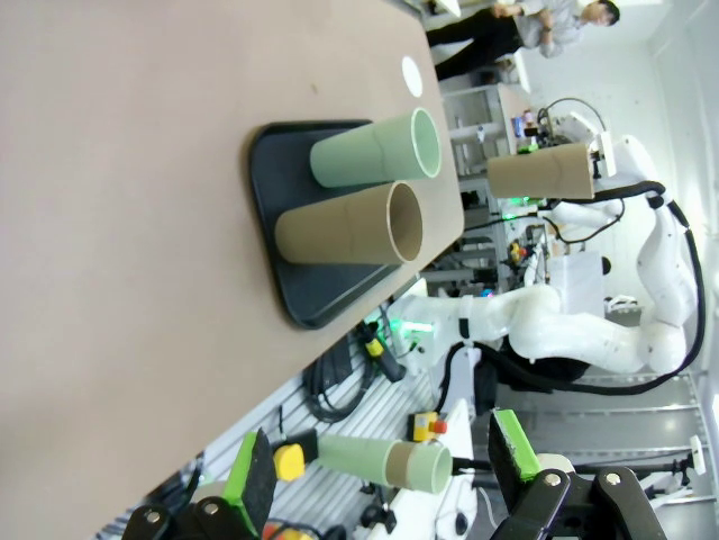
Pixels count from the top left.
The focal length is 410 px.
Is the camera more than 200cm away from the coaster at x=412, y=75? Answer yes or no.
No.
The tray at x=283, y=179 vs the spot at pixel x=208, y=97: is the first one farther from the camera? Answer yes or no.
Yes.
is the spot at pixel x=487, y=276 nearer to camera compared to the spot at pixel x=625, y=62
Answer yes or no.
Yes.
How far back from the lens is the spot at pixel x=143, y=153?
The camera sees the spot at pixel x=143, y=153 at a depth of 33.0cm.
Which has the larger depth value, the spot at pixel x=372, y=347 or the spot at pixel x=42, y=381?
Between the spot at pixel x=42, y=381 and the spot at pixel x=372, y=347, the one that lies farther from the camera is the spot at pixel x=372, y=347.
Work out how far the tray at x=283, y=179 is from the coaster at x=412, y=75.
The distance separating the tray at x=283, y=179 and the coaster at x=412, y=75 is roughly 54.5cm.
